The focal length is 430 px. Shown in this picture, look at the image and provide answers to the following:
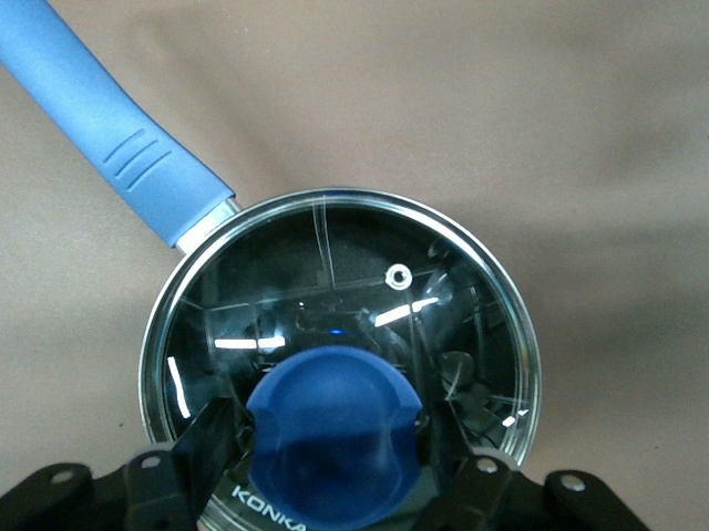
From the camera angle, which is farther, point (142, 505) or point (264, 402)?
point (264, 402)

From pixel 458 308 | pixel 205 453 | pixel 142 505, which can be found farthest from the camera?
pixel 458 308

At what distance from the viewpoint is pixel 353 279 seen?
0.588 ft

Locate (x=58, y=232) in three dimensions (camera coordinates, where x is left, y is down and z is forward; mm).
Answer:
(186, -23, 264)

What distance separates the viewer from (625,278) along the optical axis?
0.270 meters

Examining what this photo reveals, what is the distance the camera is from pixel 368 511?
13.8 cm

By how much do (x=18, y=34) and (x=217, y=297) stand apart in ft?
0.401

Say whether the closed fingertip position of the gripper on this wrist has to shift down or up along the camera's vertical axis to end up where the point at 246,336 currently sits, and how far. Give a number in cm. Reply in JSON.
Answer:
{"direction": "up", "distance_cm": 3.4}

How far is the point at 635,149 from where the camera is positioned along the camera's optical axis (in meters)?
0.265

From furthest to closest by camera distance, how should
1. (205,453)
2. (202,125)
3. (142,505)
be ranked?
(202,125)
(205,453)
(142,505)

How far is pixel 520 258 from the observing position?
26.8 cm

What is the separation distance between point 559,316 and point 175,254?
0.244 m

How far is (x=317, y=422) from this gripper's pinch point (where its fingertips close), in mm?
25

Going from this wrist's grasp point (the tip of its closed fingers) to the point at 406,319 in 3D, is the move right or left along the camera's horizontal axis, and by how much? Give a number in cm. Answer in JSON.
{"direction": "right", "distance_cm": 3.0}

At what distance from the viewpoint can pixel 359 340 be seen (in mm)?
172

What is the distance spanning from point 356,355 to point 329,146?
0.163 metres

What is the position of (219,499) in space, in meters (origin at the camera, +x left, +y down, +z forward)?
(0.061, 0.102, 0.189)

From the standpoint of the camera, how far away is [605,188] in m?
0.266

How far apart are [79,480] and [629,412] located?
301 millimetres

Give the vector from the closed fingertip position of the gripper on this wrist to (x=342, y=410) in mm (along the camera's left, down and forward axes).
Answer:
(-5, -15, -21)

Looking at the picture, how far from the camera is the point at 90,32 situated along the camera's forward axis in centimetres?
25.6

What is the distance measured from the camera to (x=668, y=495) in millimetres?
278

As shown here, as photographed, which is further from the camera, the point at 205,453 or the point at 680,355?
the point at 680,355

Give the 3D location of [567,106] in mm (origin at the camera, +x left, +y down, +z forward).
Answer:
(-129, -101, 263)

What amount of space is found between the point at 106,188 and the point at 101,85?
0.372 ft

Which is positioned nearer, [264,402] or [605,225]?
[264,402]

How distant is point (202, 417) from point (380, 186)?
174 millimetres
